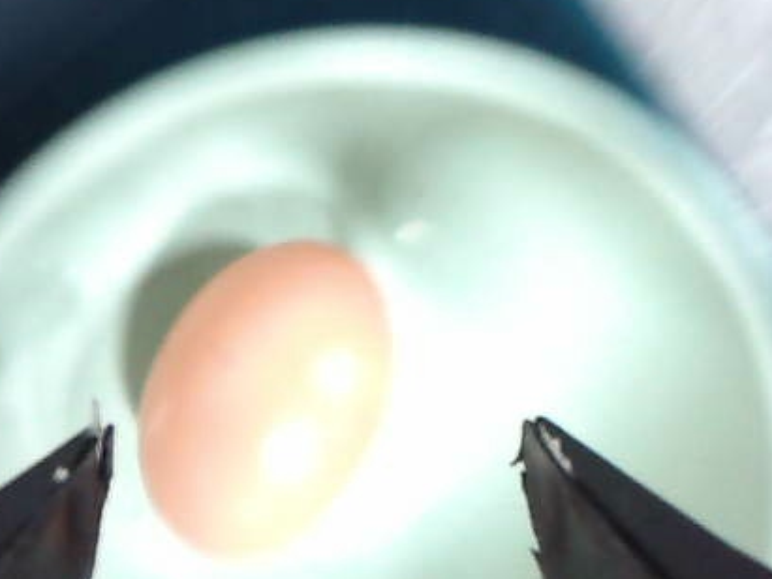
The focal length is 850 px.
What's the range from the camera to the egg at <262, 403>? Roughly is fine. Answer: about 15 cm
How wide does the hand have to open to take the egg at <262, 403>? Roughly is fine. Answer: about 4 cm
